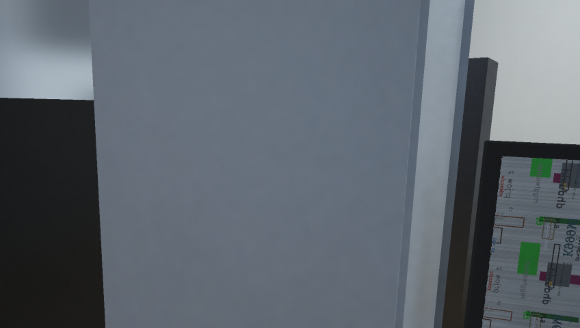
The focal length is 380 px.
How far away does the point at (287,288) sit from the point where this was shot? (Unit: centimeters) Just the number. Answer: 28.6
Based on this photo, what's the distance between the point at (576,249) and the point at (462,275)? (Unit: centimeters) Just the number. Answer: 205.9
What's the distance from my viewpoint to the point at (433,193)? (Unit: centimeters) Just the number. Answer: 30.7
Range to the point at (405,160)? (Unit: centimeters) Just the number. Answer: 23.0
